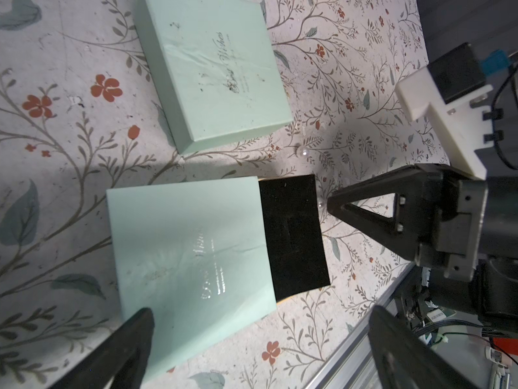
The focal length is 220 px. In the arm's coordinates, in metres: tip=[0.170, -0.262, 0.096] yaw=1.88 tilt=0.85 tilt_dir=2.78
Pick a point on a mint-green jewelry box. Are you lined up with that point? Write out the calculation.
Mint-green jewelry box: pixel (205, 41)
Where the gripper would land, going straight down: (216, 294)
Error right in the picture ≈ -0.013 m
Error up in the picture ≈ 0.152 m
Picture right, in the arm's axes = (cos(yaw), sin(yaw)) = (cos(1.88), sin(1.88)) = (-0.304, 0.953)
Picture up, in the arm's axes = (-sin(yaw), cos(yaw)) = (-0.953, -0.304)
Move = error right * picture right + error up * picture up = -0.013 * (-0.304, 0.953) + 0.152 * (-0.953, -0.304) = (-0.141, -0.059) m
New position = tip + move = (0.170, -0.262) + (-0.141, -0.059) = (0.029, -0.321) m
Length of the move = sqrt((-0.141)^2 + (-0.059)^2) = 0.153 m
Lined up (within 0.02 m)? 0.153 >= 0.02, so no
